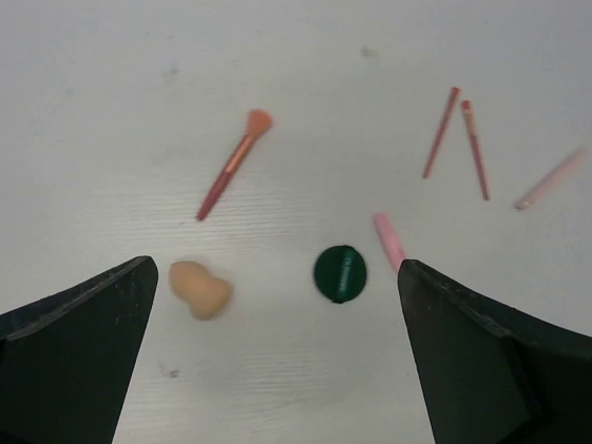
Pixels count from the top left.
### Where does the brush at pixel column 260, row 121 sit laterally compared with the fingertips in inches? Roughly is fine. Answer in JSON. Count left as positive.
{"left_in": 1}

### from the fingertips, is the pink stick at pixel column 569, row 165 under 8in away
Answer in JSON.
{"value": false}

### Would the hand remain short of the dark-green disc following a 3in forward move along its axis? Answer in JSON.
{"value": true}

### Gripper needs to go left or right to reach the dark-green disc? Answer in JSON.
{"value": "right"}

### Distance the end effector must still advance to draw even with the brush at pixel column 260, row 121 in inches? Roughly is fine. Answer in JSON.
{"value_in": 9}

